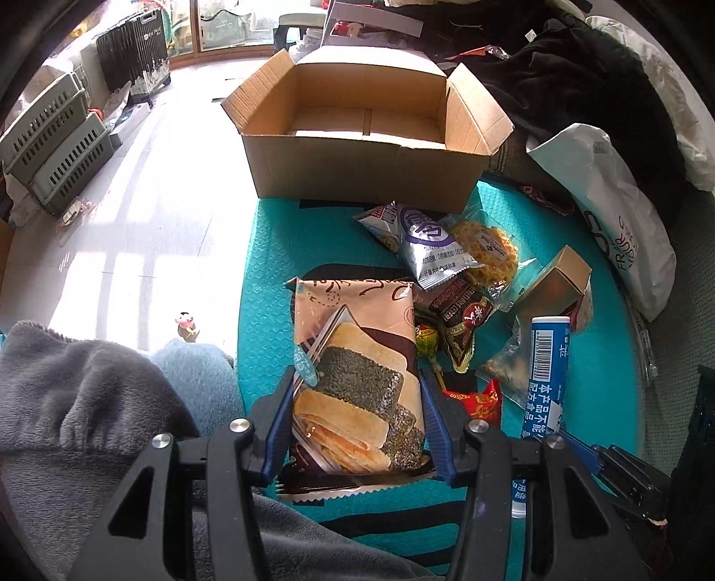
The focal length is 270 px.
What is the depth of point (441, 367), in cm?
23.1
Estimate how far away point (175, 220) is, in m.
0.69
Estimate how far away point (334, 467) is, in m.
0.09
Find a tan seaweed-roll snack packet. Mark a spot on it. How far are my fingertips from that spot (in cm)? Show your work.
Where the fingertips would meet: pixel (356, 373), depth ≈ 13.1 cm
Tan seaweed-roll snack packet: pixel (358, 420), depth ≈ 9.7 cm
Forward = object depth - fingertip depth = 9.7 - 13.1 = -3.4 cm
Right of the fingertips ≈ 0.1 cm
Down from the fingertips ≈ 1.0 cm
Distance = sqrt(forward^2 + right^2 + down^2) = sqrt((-3.4)^2 + 0.1^2 + 1.0^2) = 3.5 cm
